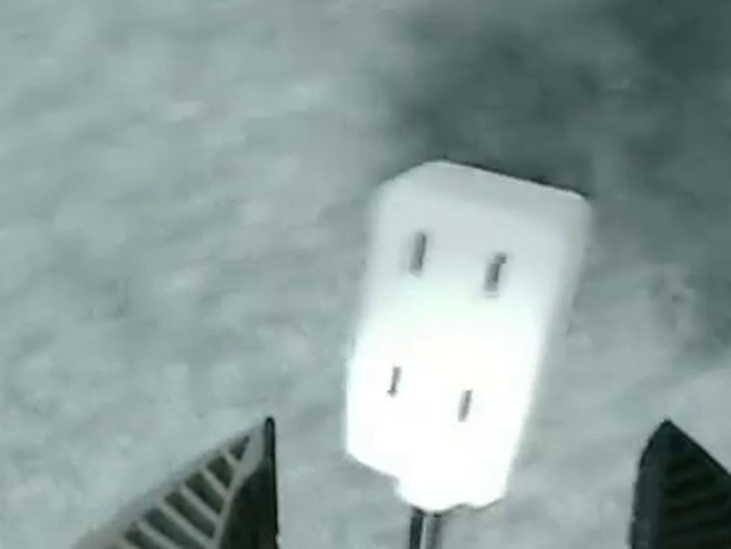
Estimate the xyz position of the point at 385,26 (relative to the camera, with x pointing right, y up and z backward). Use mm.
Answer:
(3, 38, -138)

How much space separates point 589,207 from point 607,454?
4.0 centimetres

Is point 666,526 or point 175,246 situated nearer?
point 666,526

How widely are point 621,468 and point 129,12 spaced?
0.112m

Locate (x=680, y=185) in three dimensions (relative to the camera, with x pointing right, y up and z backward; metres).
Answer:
(0.043, 0.012, -0.125)

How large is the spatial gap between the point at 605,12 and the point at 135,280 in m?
0.100

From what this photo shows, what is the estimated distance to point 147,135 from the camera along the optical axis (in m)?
0.163

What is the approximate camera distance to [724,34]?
0.383 feet

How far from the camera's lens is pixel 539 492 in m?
0.147

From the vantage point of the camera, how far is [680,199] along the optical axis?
125mm

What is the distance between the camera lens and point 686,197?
125 mm

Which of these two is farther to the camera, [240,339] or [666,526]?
[240,339]

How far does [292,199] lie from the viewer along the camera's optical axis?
0.155 m

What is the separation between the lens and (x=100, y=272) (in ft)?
0.584

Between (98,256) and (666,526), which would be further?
(98,256)

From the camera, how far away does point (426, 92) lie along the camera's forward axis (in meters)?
0.138

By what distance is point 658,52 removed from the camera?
0.121m

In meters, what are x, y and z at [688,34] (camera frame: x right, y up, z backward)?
(0.042, 0.031, -0.119)

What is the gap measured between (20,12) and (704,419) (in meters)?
0.136

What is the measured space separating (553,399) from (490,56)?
0.176ft
